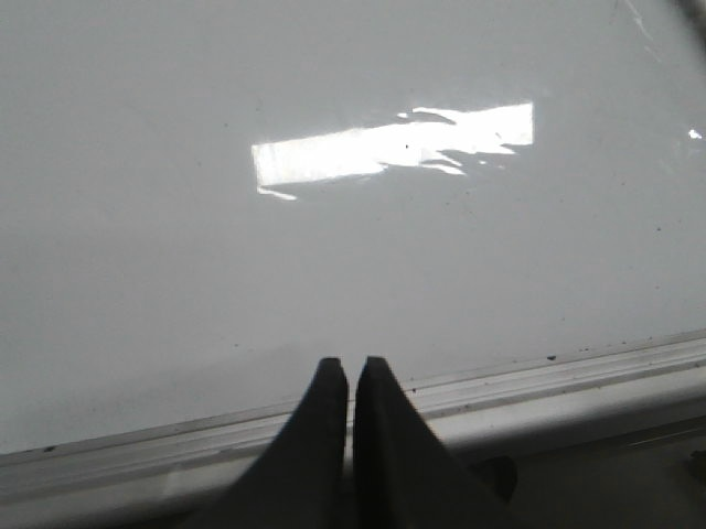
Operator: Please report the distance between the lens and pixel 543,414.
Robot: ~0.149 meters.
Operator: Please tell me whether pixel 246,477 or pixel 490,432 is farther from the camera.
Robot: Pixel 490,432.
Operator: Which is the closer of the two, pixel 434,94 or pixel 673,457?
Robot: Pixel 673,457.
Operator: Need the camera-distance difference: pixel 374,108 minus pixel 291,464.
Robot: ~0.103 meters.
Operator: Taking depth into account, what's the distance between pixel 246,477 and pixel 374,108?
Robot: ~0.131 meters.
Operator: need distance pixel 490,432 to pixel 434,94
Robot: ~0.107 meters.
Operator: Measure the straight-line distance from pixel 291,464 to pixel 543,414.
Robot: ~0.097 meters.
